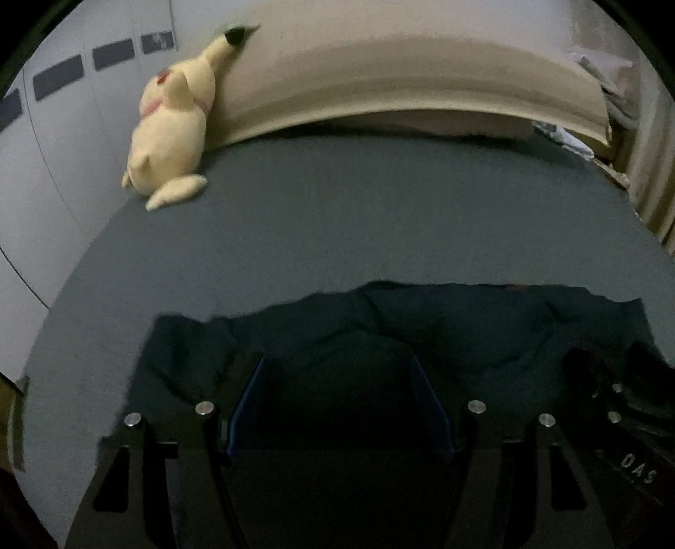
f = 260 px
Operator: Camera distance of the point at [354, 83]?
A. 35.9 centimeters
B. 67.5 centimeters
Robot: A
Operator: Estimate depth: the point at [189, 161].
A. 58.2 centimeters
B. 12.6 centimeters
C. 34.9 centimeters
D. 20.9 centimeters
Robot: C
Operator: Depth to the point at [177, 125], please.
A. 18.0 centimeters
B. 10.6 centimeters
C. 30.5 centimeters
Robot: C
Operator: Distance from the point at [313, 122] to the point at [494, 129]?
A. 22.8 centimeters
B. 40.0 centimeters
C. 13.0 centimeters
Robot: B
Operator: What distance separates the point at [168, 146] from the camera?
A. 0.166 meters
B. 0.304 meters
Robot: B
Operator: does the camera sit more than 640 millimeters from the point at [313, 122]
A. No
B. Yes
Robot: A
